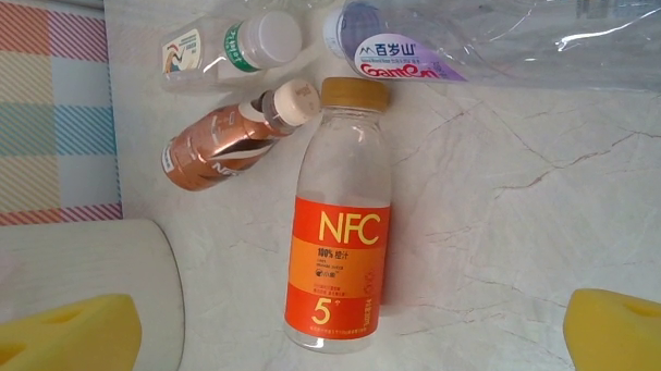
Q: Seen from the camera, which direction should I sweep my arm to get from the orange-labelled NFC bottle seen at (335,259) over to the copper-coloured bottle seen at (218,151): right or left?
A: Left.
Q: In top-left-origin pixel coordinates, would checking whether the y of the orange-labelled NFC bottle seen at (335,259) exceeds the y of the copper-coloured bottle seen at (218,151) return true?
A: Yes.
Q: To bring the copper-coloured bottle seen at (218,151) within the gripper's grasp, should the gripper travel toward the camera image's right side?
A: No.
